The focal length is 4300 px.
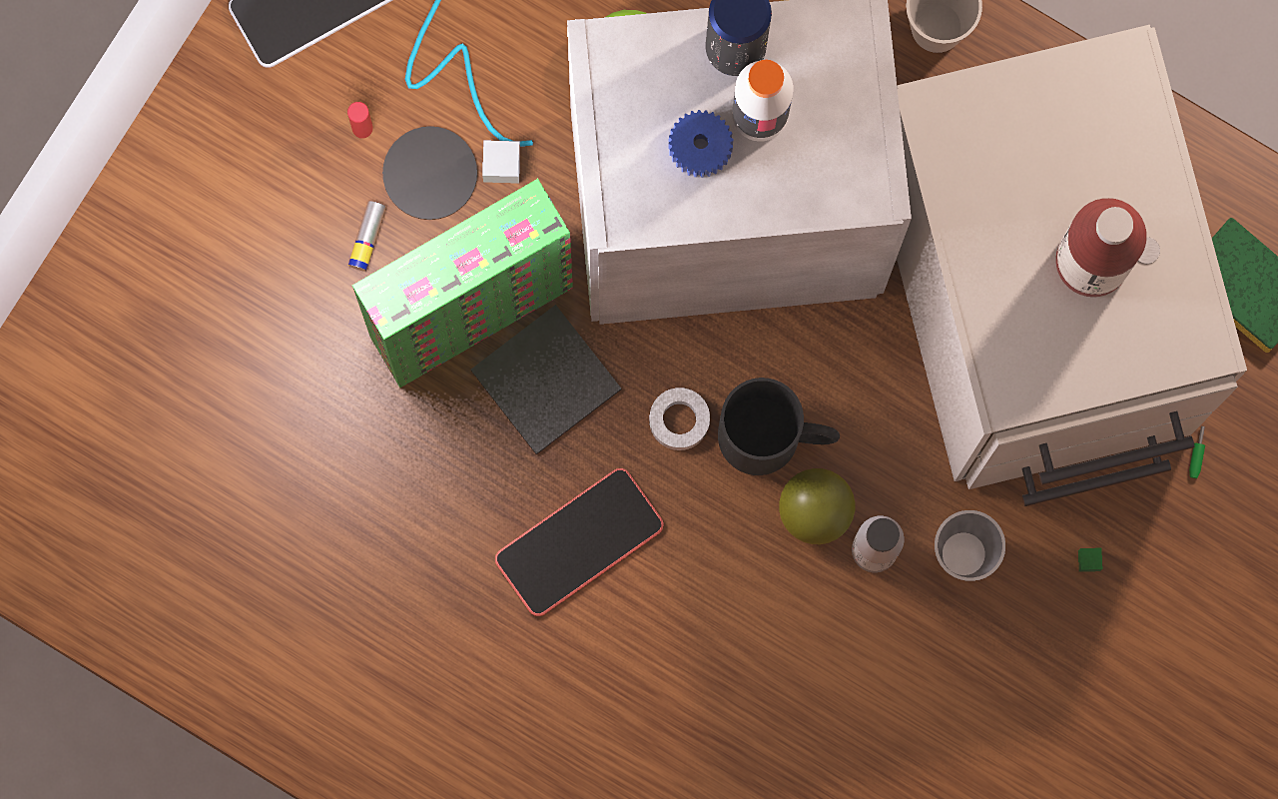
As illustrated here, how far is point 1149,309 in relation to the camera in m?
3.785

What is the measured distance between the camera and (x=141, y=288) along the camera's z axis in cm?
411.5

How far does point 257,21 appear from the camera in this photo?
4.145m

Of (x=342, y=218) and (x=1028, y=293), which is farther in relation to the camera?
(x=342, y=218)

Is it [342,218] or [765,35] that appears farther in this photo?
[342,218]

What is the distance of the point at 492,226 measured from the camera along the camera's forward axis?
382.8 centimetres

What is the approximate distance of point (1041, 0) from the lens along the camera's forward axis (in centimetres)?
483.1

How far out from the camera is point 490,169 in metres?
4.099

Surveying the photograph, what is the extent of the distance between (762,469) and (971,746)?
32.7cm

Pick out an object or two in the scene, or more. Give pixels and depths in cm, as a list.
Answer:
- can (737, 33): 362.4 cm
- phone (579, 541): 407.5 cm

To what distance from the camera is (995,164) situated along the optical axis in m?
3.803

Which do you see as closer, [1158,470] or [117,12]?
[1158,470]

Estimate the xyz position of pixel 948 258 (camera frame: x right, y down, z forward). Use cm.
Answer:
(27.2, -12.4, 379.1)

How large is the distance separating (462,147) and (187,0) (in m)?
0.299

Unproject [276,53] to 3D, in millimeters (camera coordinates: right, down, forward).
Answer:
(-349, -333, 4141)

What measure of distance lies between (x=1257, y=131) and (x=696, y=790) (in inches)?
47.11

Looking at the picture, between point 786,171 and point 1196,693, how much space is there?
0.700m

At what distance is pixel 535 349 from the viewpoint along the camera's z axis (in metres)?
4.100
